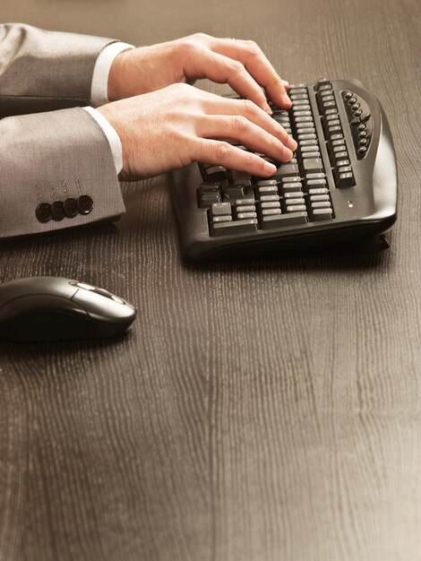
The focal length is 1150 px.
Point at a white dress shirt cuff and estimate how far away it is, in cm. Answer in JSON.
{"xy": [109, 137], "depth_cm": 99.4}
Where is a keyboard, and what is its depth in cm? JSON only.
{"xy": [298, 186], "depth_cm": 96.5}
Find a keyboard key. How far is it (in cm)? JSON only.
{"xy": [284, 220], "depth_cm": 93.7}
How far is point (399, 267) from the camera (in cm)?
93.8
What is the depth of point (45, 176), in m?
0.969
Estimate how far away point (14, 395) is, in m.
0.851
